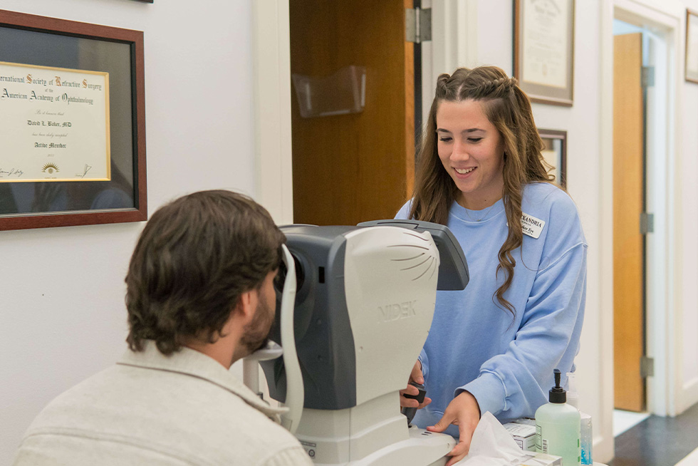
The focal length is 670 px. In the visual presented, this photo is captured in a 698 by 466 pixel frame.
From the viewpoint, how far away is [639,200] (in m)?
3.90

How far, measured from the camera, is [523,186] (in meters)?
1.43

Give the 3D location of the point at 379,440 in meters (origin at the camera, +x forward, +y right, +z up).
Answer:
(0.93, 0.04, -0.29)

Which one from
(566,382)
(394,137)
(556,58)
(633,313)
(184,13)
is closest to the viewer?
(566,382)

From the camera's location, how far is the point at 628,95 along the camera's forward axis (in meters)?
3.90

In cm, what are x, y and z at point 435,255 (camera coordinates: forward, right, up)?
(98, 13, -3)

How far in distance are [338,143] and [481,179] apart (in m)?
1.16

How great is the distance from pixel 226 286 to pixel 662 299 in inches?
145

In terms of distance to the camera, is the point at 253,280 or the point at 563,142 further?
the point at 563,142

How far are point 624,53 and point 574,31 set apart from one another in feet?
3.97

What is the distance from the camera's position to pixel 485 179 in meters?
1.45

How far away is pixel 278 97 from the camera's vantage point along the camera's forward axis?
1.74 metres

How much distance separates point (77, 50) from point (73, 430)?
91cm

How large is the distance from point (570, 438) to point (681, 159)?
3283 mm

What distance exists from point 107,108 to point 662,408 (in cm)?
363

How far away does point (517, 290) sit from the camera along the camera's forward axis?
4.35 feet

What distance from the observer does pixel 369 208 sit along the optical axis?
7.98 ft

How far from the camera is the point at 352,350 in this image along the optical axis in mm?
867

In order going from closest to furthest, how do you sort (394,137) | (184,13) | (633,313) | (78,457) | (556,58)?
(78,457) < (184,13) < (394,137) < (556,58) < (633,313)

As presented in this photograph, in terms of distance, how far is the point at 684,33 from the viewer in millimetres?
3793

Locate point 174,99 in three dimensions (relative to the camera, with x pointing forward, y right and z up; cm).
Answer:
(154, -40, 30)

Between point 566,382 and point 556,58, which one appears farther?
point 556,58
